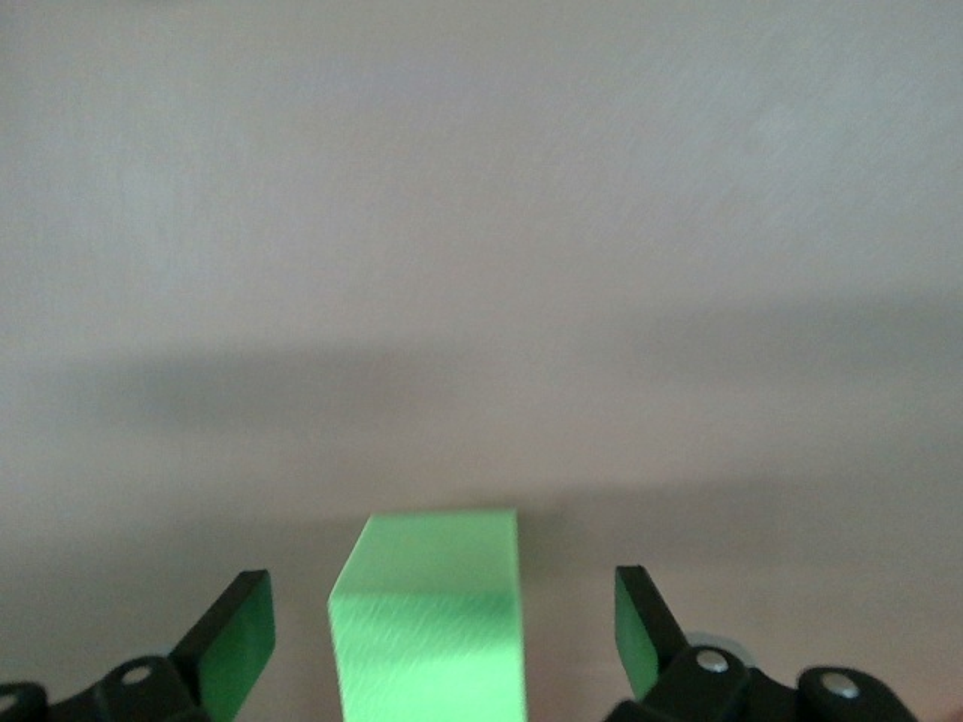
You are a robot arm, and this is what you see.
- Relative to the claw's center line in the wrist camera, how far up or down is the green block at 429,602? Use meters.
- Down by 0.011 m.
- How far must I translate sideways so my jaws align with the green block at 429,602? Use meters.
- Left by 0.005 m.
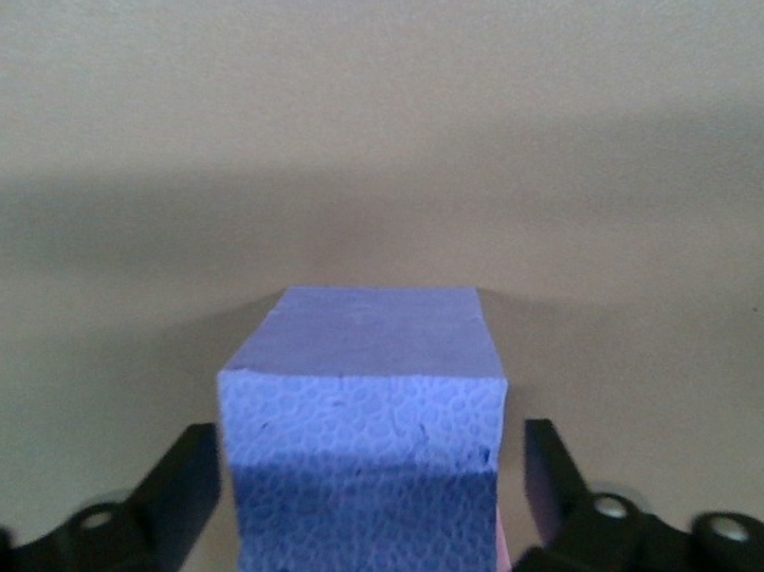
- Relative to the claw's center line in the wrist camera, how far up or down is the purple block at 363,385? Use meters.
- Up by 0.032 m.
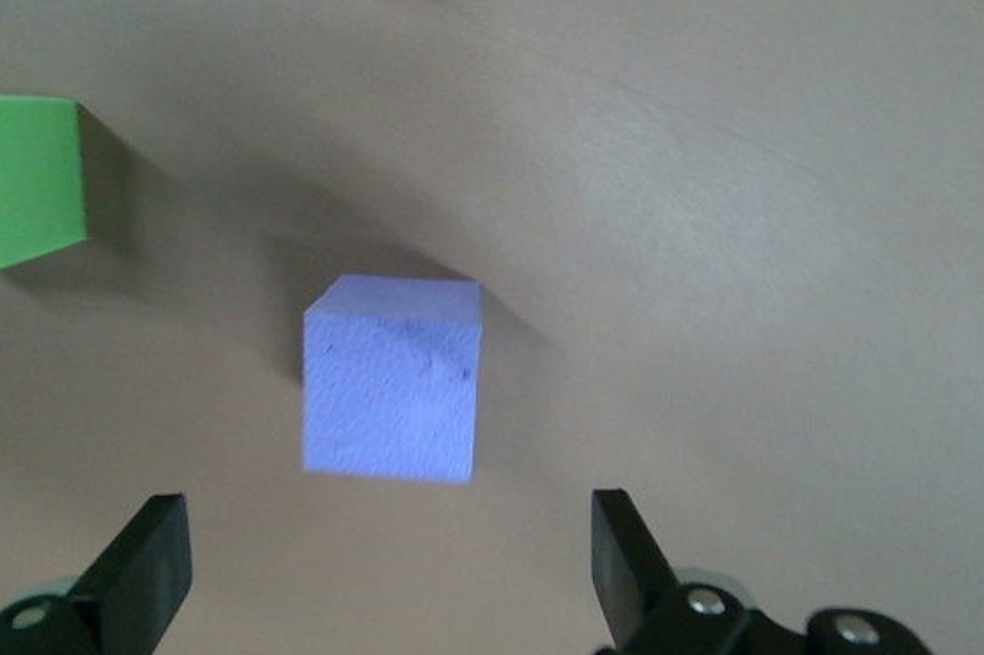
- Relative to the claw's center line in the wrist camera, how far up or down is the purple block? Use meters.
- Up by 0.011 m.
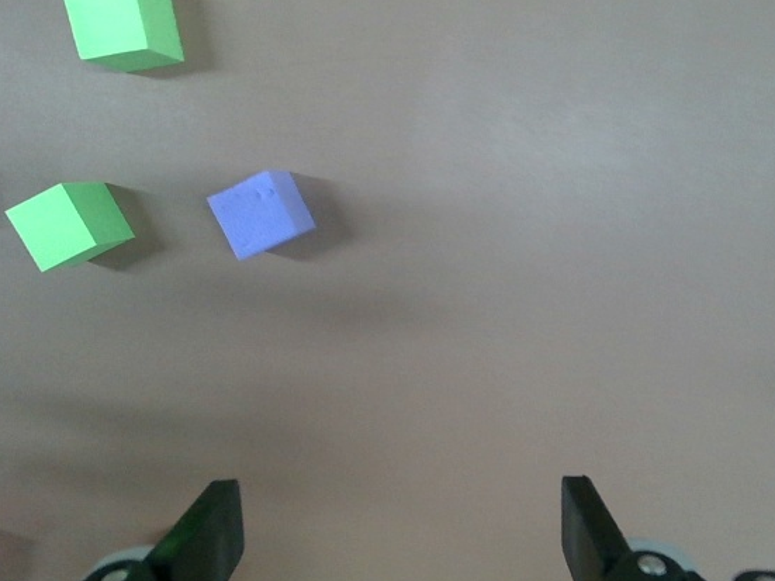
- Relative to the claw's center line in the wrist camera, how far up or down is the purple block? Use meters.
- Up by 0.087 m.
